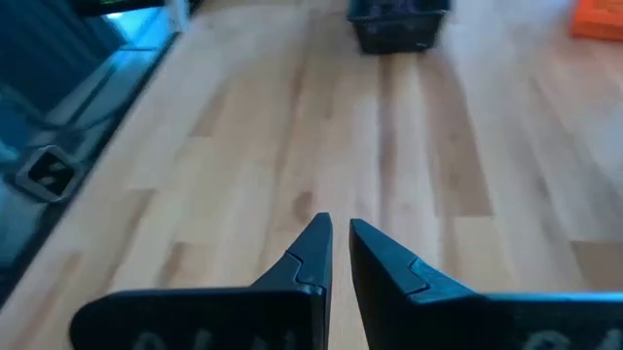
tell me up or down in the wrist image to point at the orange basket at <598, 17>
up
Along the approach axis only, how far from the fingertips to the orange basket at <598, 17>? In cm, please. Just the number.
26.0
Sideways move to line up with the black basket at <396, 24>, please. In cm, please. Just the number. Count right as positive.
+7.5
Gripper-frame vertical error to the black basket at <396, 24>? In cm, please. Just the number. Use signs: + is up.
+8.9
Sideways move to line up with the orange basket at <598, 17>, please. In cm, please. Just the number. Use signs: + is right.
+27.3
